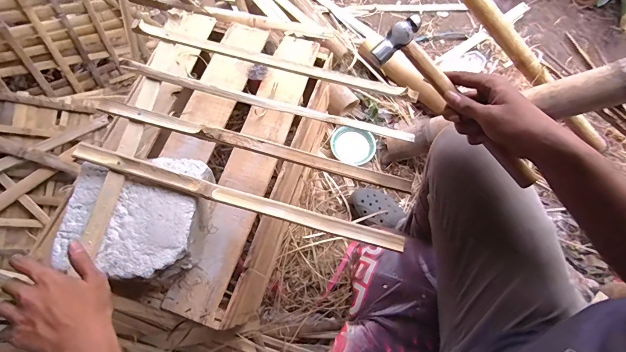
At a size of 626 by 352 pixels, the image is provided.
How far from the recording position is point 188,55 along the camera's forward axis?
706 millimetres

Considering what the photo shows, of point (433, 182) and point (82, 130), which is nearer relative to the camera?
point (433, 182)

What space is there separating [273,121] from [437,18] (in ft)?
2.891

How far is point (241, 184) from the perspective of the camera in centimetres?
61.5

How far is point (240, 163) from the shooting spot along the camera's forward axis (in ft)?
2.080

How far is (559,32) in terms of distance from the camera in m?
1.161

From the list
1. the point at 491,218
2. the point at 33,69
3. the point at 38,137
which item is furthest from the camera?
the point at 33,69

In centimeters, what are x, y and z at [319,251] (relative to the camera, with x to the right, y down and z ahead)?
(1.8, 20.2, 88.7)

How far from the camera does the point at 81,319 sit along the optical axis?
0.371 meters

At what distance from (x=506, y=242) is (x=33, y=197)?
1055mm

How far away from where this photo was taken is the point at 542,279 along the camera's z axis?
44.3 cm

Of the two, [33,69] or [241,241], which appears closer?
[241,241]

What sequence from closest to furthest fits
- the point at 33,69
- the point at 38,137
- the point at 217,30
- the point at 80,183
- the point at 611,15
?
the point at 80,183
the point at 217,30
the point at 38,137
the point at 33,69
the point at 611,15

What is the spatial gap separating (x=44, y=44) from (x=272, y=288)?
3.109 feet

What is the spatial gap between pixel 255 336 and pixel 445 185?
22.32 inches

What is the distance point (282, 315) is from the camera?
825 millimetres

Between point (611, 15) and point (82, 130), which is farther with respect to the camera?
point (611, 15)

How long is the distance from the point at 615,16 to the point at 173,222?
1520 mm

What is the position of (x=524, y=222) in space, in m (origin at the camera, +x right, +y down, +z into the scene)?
(0.292, 0.064, 0.456)

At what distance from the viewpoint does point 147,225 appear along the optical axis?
49.8 centimetres

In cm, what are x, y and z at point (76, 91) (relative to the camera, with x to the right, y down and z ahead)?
(-74.3, -26.5, 103.9)

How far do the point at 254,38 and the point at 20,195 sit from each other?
0.704 m

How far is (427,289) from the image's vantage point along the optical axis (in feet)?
2.047
